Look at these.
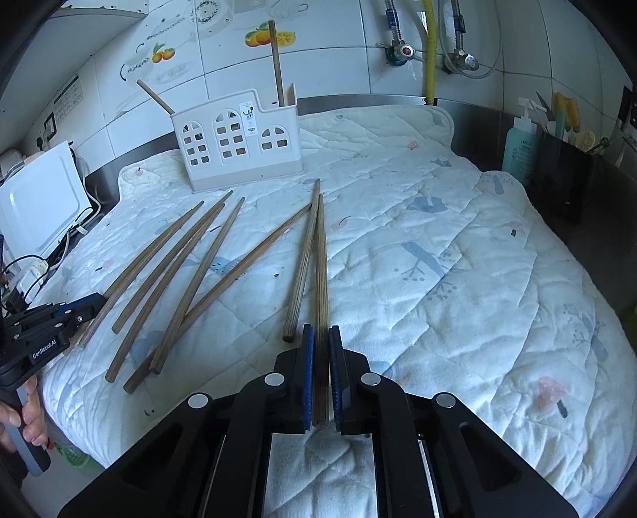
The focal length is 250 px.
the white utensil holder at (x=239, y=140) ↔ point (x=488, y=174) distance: 36 cm
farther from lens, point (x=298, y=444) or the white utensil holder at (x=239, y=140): the white utensil holder at (x=239, y=140)
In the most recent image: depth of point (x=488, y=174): 27 cm
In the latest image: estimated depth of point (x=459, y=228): 20 cm
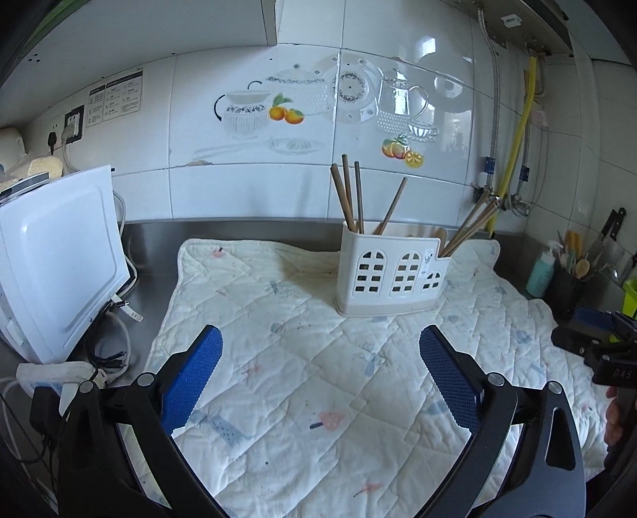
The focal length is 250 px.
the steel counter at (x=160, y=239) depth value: 44 cm
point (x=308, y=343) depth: 33 cm
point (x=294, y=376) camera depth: 28 cm
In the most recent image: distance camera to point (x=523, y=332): 34 cm
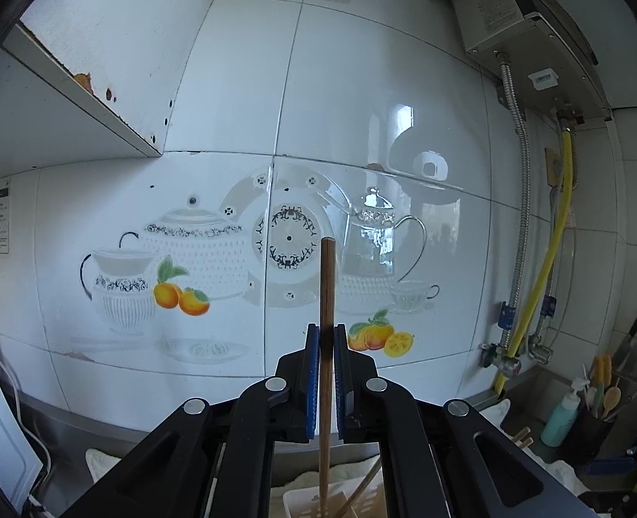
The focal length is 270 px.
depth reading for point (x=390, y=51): 28 cm
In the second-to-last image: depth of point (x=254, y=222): 46 cm
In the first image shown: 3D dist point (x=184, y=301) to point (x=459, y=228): 24 cm
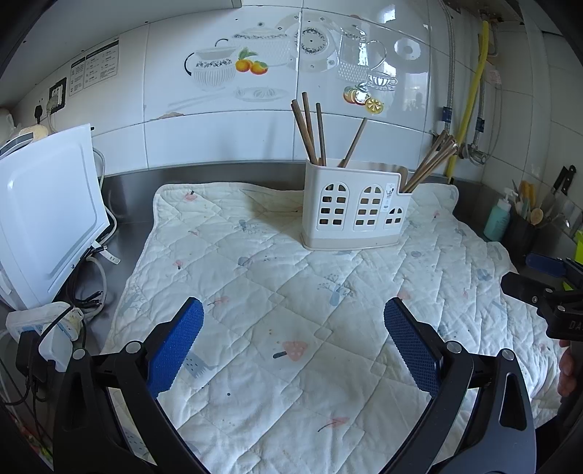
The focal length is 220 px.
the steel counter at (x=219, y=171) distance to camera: 43 cm
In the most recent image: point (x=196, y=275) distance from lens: 30 cm
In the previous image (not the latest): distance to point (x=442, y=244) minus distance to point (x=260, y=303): 5 cm
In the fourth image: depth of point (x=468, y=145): 46 cm
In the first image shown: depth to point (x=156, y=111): 39 cm
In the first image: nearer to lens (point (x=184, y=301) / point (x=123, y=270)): point (x=184, y=301)
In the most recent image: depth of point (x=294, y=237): 41 cm
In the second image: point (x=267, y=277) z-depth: 47 cm
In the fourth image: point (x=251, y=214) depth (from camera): 46 cm
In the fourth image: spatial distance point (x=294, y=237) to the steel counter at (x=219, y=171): 21 cm
